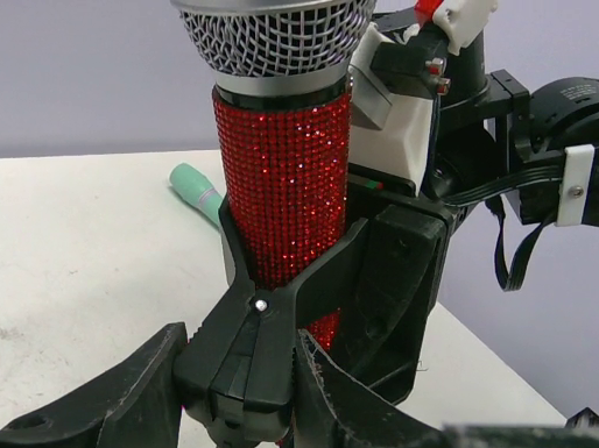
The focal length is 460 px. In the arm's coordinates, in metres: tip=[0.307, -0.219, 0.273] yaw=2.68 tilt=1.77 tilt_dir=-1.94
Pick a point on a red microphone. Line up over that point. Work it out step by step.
Red microphone: at (276, 55)
Spot straight below the gripper: (237, 337)
Offset right in the image ≈ -0.022 m, ignoring height (the point only appears right of the landing spot because of the viewpoint)
Offset up in the image ≈ 0.018 m
Image right, in the arm's axes = (cos(yaw), sin(yaw)) = (cos(2.68), sin(2.68)) = (-0.895, 0.445)
Image up, in the arm's axes = (-sin(yaw), cos(yaw)) = (-0.445, -0.895)
Move = offset right · image right + offset up · image up = -0.022 · (-0.895, 0.445) + 0.018 · (-0.445, -0.895) = (0.012, -0.026) m
Goal = tip + move = (0.307, -0.219) + (0.012, -0.026) = (0.319, -0.245) m
Distance to move = √(0.012² + (-0.026)²) = 0.029 m
Lined up already (within 0.02 m)? 0.029 ≥ 0.02, so no
